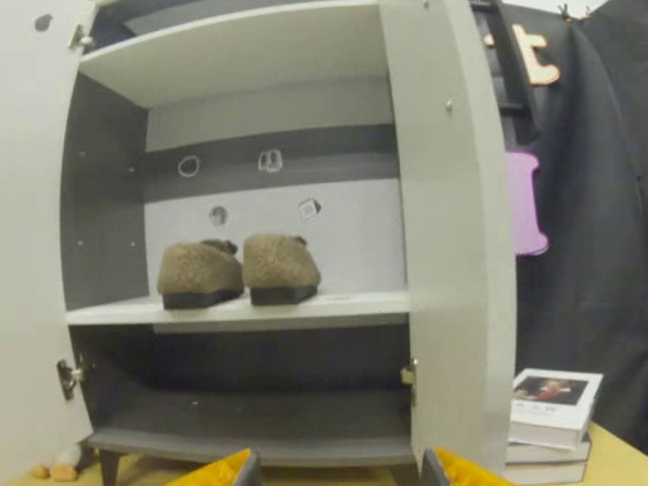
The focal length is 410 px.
Along the viewing direction, how far away is pixel 129,430?

46.1 cm.

Find the depth of pixel 156,331.

71.3 cm.

Tell me how far it is between pixel 639,413 and pixel 41,79.

168.2 cm.

Identify the one closer to the camera: pixel 377,15 or pixel 624,199.

Pixel 377,15.

